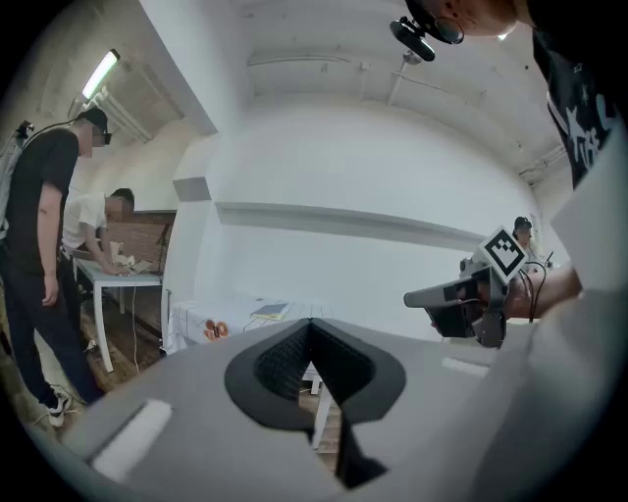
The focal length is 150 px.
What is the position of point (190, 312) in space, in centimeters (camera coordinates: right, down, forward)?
(-55.7, 28.8, 52.8)

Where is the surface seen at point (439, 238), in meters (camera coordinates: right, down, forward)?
(1.262, -0.104, 1.229)

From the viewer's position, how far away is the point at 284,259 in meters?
1.176

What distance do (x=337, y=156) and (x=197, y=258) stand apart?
1.417 m

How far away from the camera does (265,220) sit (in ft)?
4.019

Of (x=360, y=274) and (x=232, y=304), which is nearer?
(x=232, y=304)

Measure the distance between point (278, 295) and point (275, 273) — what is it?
0.182 m

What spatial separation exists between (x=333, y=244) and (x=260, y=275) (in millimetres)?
642

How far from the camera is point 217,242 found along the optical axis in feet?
3.852

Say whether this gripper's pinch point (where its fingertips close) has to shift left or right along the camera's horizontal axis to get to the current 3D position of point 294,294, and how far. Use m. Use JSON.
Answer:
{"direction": "left", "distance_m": 0.157}

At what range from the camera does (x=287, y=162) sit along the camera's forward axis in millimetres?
1134

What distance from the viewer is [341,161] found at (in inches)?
44.81

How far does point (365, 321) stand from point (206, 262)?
4.575ft

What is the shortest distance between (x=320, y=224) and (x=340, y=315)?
766 mm

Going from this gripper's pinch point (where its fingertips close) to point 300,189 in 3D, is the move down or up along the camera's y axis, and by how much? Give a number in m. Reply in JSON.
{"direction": "up", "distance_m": 0.513}

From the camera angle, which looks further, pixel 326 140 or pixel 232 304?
pixel 326 140

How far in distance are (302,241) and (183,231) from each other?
1041mm

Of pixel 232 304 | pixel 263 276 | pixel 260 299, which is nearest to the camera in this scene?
pixel 232 304

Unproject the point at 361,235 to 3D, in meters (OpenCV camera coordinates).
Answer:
(0.405, -0.113, 1.217)

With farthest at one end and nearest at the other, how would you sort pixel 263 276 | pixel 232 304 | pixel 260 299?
pixel 263 276
pixel 260 299
pixel 232 304

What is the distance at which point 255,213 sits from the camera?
1.234 metres

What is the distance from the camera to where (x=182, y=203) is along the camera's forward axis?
1056 mm

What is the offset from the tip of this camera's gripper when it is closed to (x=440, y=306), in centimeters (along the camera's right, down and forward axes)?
(16.8, 2.7, 5.2)

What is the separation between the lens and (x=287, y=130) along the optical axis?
1.192 meters

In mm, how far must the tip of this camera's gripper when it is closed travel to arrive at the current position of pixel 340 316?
1129

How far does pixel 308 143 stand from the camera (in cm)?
116.6
